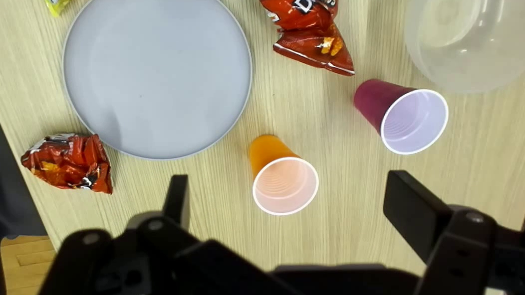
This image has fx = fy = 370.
Query: Could you tell me how far apart the upright orange cup near (263, 157) and the red chip bag near (68, 162) really are? Give it in cm. Round it. Leave out the unit.
Result: 27
Query: In the real world, how long is the red chip bag? Give it in cm. Round it. Leave out the unit.
Result: 12
Query: Next, the distance between the purple cup near (375, 103) and the grey plate near (157, 70). Give it in cm. Round it. Leave out the unit.
Result: 31
Query: I'm about to grab the red chip bag. How wide is it? Give it in cm. Round it. Leave out the unit.
Result: 8
